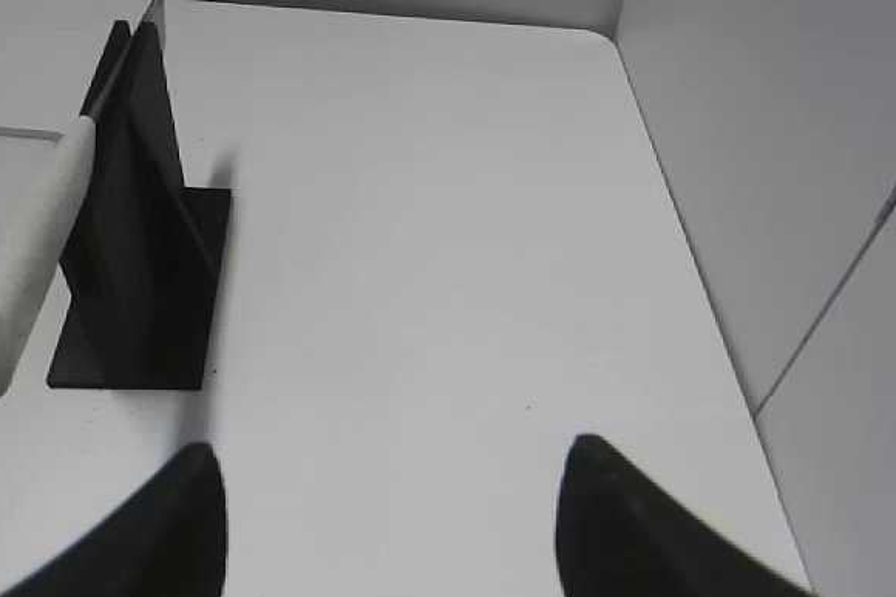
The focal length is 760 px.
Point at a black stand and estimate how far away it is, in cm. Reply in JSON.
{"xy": [142, 255], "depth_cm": 39.0}
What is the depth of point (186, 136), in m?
0.53
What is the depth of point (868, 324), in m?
0.34
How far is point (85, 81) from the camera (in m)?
0.55
